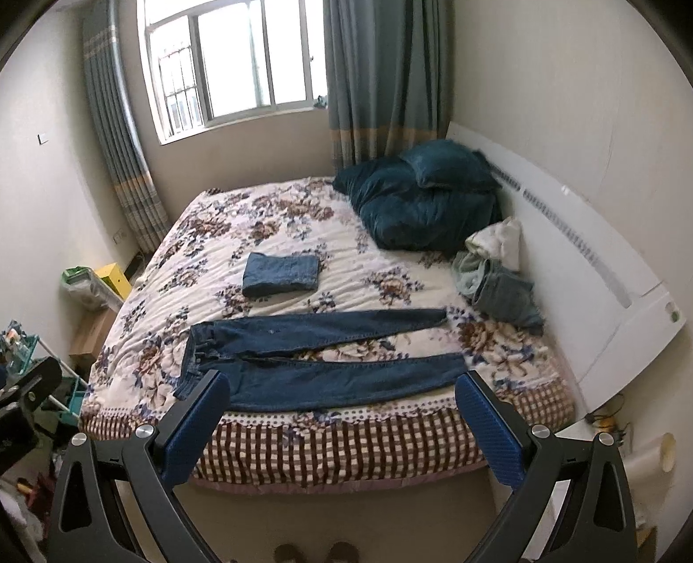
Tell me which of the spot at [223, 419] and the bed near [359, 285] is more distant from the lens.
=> The more distant is the bed near [359, 285].
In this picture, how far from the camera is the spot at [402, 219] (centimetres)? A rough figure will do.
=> Estimated at 107 centimetres.
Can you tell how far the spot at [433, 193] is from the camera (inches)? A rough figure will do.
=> About 42 inches from the camera.
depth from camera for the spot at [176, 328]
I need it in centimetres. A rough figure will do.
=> Depth: 85 centimetres.
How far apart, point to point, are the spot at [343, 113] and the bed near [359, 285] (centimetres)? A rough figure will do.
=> Around 124 centimetres, point to point.
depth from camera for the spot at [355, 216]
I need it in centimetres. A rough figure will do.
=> It's about 133 centimetres away.
